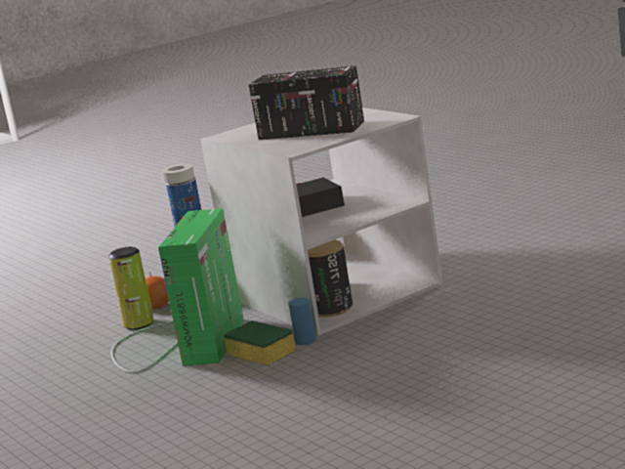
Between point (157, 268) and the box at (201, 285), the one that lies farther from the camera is point (157, 268).
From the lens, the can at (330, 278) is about 2.00 metres away.
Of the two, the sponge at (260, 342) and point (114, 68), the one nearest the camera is the sponge at (260, 342).
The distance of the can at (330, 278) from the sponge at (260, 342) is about 0.18 metres.
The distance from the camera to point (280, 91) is 1.99 metres.
